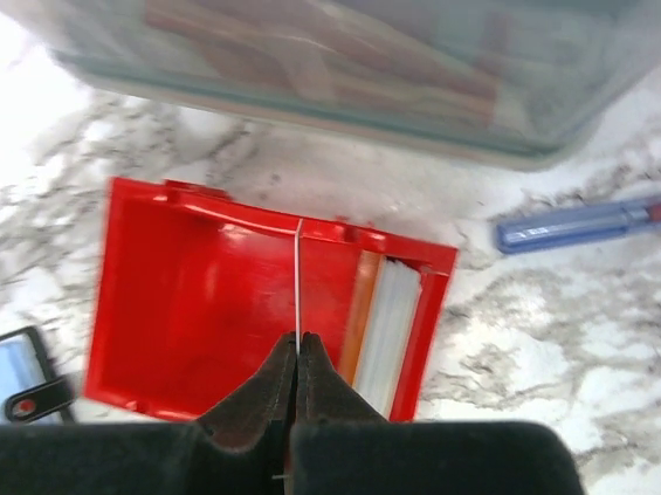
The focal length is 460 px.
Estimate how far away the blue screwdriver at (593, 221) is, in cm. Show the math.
True span ≈ 2.1 cm
Endpoints: (591, 205), (596, 241)
Span in pixels = √((596 − 591)² + (241 − 205)²) = 36 px
Distance from the camera = focal length × true span / span in pixels = 460 × 2.1 / 36 = 26.8 cm
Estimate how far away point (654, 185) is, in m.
0.260
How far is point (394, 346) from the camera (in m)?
0.236
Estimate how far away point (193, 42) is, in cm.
15.0
